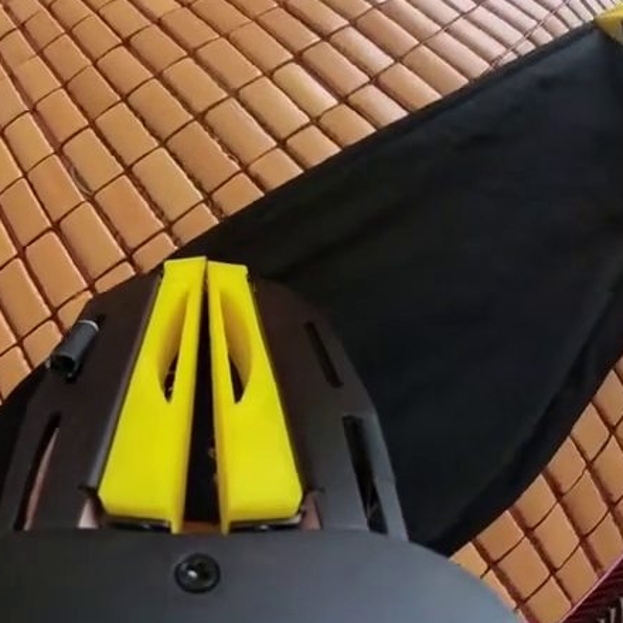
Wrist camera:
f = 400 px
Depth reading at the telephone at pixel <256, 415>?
No telephone visible.
Find the black pants and give the pixel.
<504, 232>
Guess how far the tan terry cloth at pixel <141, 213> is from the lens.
No tan terry cloth in view.
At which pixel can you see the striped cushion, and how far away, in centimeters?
Striped cushion not visible.
